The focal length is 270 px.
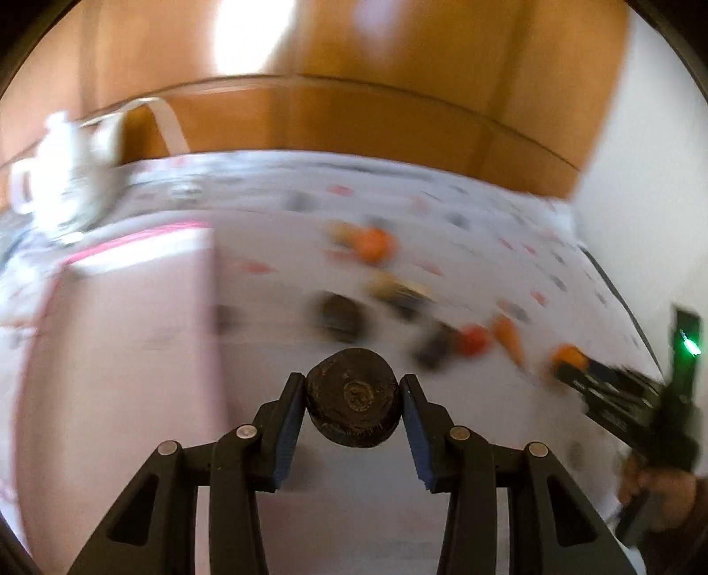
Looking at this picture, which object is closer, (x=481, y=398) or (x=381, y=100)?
(x=481, y=398)

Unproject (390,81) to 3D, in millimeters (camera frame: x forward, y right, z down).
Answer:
(327, 64, -370)

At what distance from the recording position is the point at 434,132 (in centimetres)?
40.8

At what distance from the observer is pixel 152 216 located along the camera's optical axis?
24.7cm

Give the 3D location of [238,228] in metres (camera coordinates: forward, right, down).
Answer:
(0.270, -0.124, -0.086)

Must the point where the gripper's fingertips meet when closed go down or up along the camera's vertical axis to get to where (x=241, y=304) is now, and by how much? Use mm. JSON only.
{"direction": "up", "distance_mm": 37}

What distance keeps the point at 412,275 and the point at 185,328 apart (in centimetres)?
22.1

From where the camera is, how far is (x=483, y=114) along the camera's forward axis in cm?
37.8

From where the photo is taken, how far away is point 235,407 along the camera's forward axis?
0.15 meters

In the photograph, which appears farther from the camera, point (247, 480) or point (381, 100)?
point (381, 100)

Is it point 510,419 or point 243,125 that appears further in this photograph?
point 243,125

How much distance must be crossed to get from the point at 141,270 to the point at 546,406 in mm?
411

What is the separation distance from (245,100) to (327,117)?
0.14m

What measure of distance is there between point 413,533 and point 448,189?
50.3 centimetres

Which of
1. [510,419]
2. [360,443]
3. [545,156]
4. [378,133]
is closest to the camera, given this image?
[360,443]

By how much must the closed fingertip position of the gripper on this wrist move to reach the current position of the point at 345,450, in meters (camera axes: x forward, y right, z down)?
(0.020, -0.003, 0.054)

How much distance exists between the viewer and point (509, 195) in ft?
1.62

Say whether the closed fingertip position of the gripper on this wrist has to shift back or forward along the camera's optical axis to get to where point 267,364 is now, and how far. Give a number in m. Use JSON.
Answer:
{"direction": "forward", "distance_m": 0.050}

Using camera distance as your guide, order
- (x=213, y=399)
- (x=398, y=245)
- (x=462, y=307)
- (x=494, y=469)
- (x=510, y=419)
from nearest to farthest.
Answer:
(x=494, y=469)
(x=213, y=399)
(x=510, y=419)
(x=462, y=307)
(x=398, y=245)

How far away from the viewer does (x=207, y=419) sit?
141 mm

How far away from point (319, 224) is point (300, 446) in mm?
236

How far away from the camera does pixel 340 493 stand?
5.19 inches

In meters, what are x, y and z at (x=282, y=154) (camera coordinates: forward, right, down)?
(0.380, -0.113, -0.248)

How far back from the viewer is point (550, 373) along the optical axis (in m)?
0.22

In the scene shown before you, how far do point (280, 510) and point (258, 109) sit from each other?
0.49 meters

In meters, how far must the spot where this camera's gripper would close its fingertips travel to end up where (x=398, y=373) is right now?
0.08

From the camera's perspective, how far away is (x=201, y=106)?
0.30 metres
